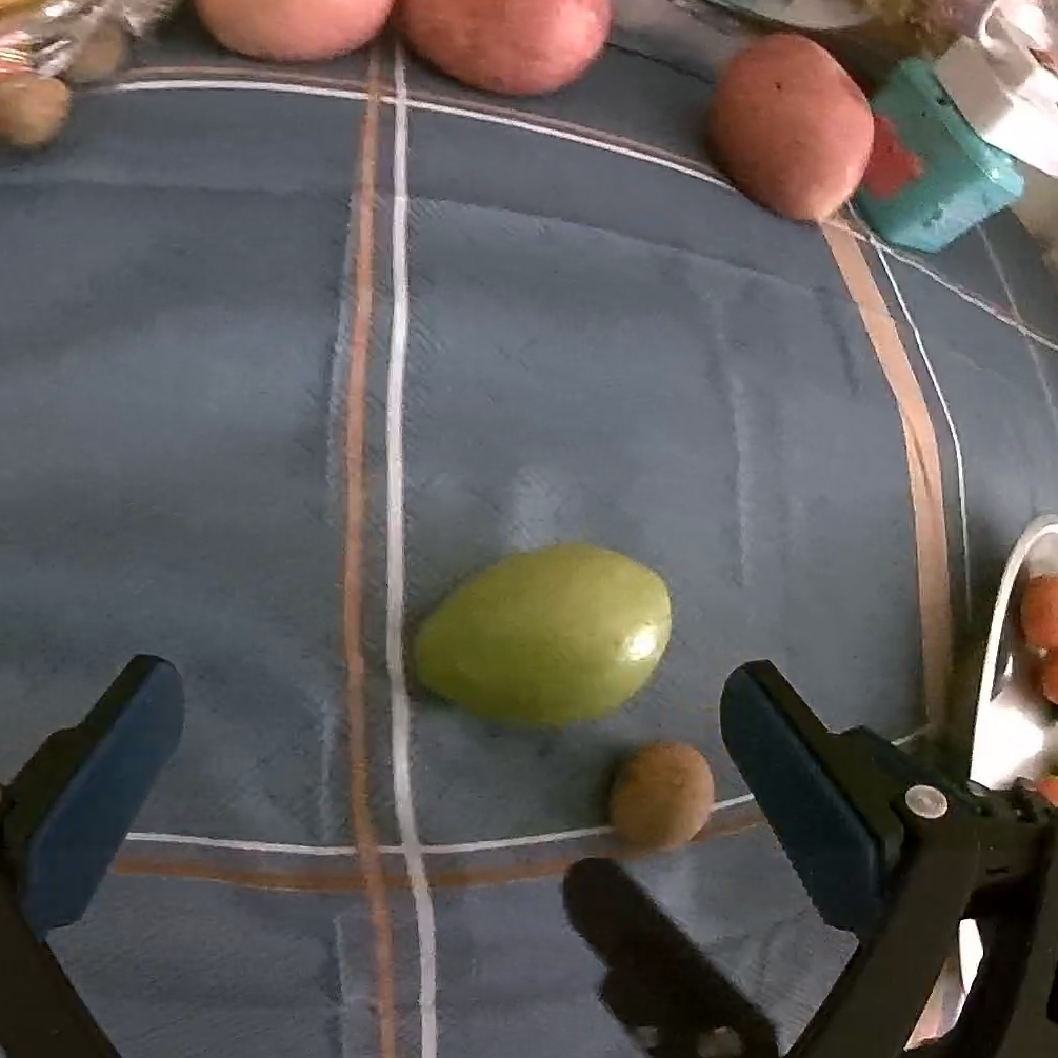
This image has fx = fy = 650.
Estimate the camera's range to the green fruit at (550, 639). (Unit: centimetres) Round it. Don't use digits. Twelve centimetres
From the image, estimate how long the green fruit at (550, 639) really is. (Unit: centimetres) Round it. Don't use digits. Five centimetres
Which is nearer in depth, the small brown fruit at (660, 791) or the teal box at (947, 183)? The small brown fruit
